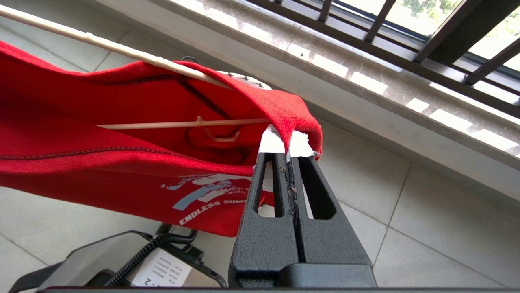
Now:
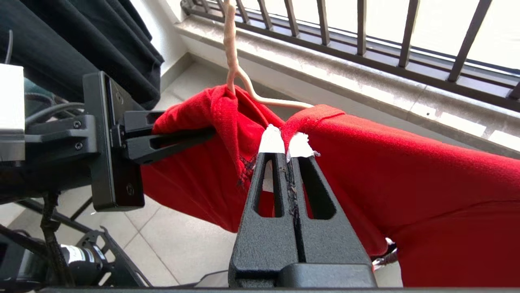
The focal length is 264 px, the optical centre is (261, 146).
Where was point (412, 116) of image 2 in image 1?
[288, 56]
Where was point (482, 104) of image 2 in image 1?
[345, 46]
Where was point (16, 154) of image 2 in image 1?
out of view
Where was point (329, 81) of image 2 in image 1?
[206, 15]
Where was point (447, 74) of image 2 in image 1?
[318, 13]
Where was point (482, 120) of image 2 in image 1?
[345, 61]
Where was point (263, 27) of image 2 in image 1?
out of view
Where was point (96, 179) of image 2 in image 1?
out of view
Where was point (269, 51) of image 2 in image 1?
out of view
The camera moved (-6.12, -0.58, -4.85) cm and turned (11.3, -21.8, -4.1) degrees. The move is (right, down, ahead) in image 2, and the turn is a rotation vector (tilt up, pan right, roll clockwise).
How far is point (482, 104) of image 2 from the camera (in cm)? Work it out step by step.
In image 1: (345, 46)
Lens distortion: small
Corrected for the turn = (345, 46) rotated by (-11.3, 21.8, 4.1) degrees = (475, 98)
Parallax in x = 475 − 482 = -7 px, too small to triangulate
Depth by eye ≈ 67.0 cm
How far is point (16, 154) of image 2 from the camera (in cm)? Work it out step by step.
In image 1: out of view, so can't triangulate
Depth by eye ≈ 15.8 cm
